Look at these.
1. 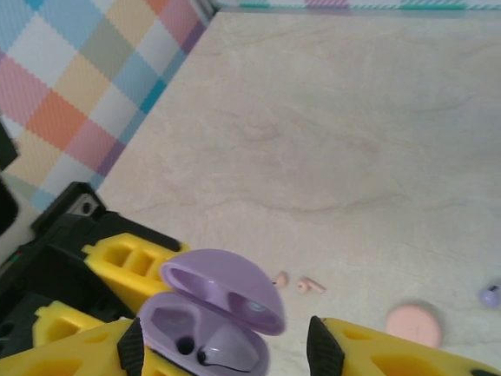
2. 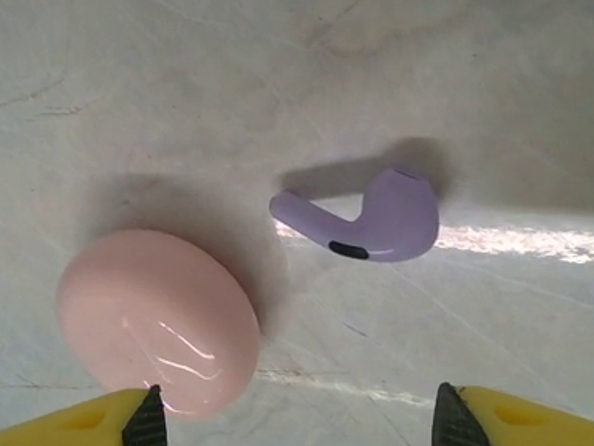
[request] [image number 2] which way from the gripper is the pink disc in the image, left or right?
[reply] left
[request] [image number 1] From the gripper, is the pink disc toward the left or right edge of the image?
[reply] right
